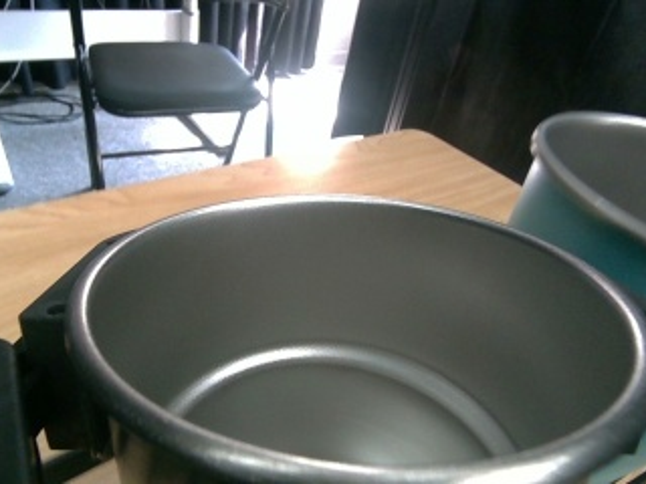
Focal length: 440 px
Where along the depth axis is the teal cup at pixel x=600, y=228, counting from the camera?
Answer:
Close to 3.9 inches.
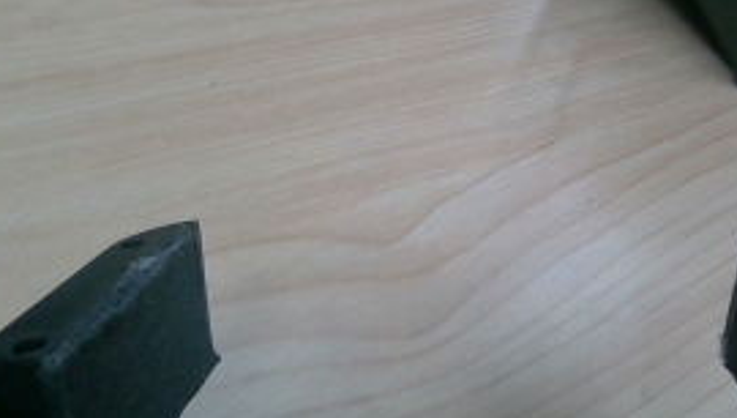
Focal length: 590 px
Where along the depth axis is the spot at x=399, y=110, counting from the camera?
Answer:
Close to 6.8 inches.
